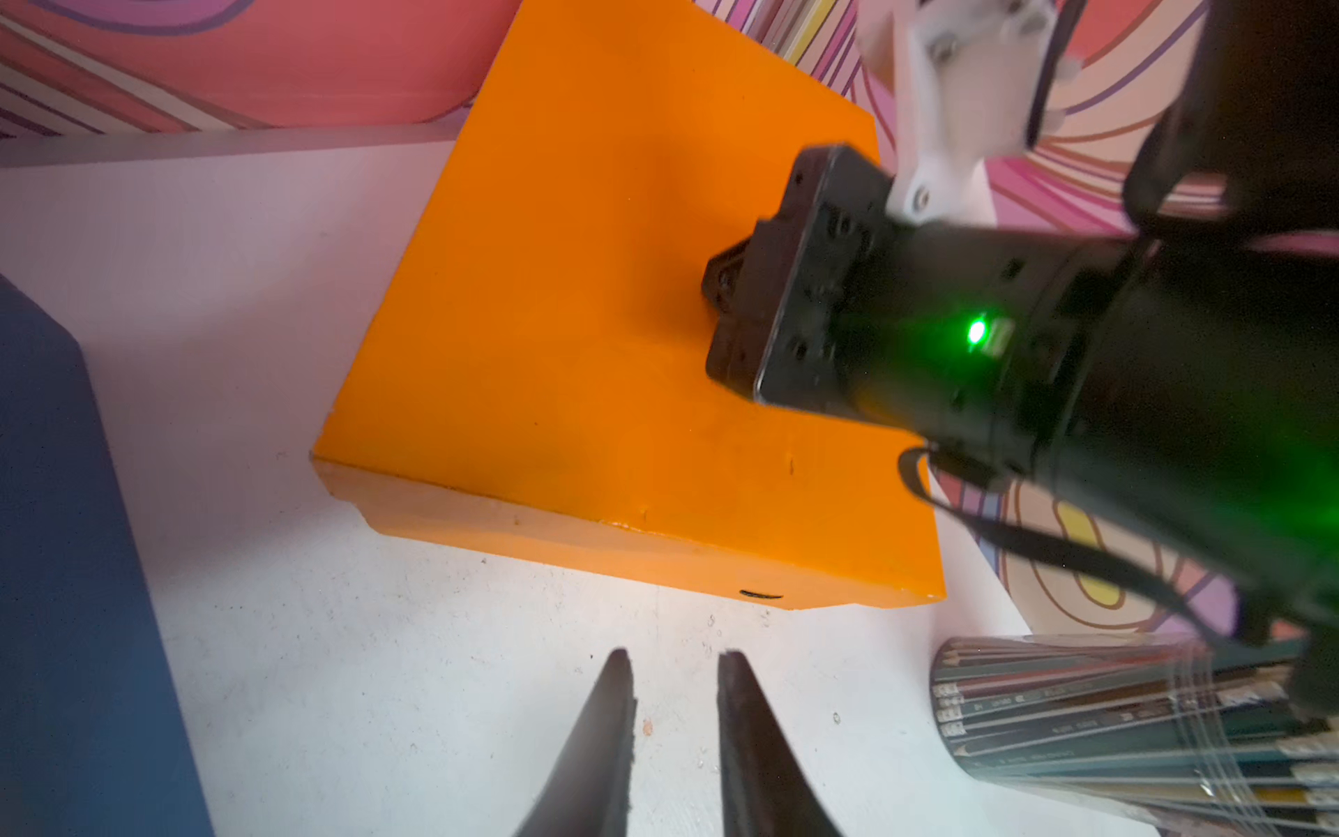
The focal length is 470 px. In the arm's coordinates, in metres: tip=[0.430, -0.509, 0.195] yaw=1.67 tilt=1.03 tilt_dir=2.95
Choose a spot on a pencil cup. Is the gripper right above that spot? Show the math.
Pencil cup: at (1151, 727)
Spot straight below the gripper: (521, 679)
Error right in the picture ~ 0.276 m
Error up in the picture ~ -0.019 m
Picture right, in the arm's axes = (cos(yaw), sin(yaw)) = (cos(1.67), sin(1.67)) = (-0.099, 0.995)
Picture up, in the arm's axes = (-sin(yaw), cos(yaw)) = (-0.995, -0.099)
Move = error right * picture right + error up * picture up = 0.276 * (-0.099, 0.995) + (-0.019) * (-0.995, -0.099) = (-0.008, 0.277) m
Target = tip + move = (0.430, -0.509) + (-0.008, 0.277) = (0.422, -0.232) m
Length of the move = sqrt((-0.008)**2 + 0.277**2) = 0.277 m
Lined up (within 0.02 m)? 0.277 >= 0.02, so no
